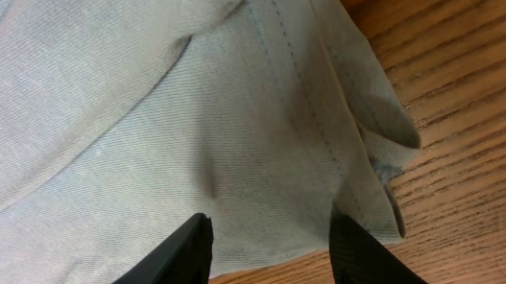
In the pointing direction, the distance still to close between the jaws and the cloth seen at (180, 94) is 1.9 centimeters.
Relative to where the gripper currently aims, the cloth lies 2.8 centimeters left and 3.7 centimeters up.
